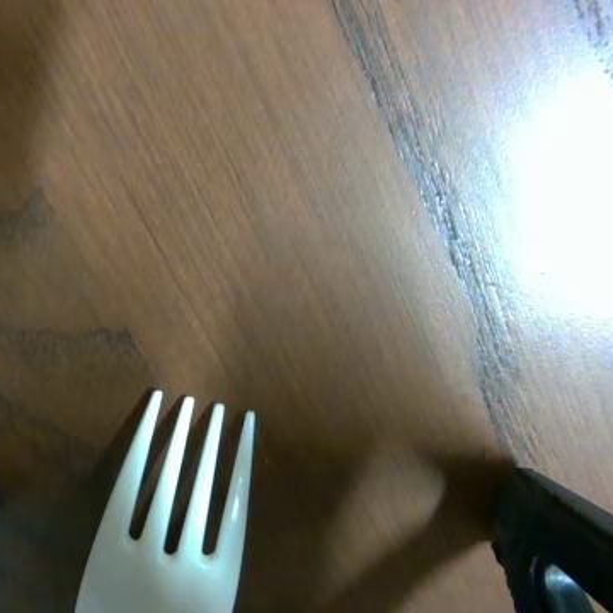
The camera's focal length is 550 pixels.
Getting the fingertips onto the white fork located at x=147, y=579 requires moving 0.6 inches to the left, 0.4 inches down and 0.3 inches back.
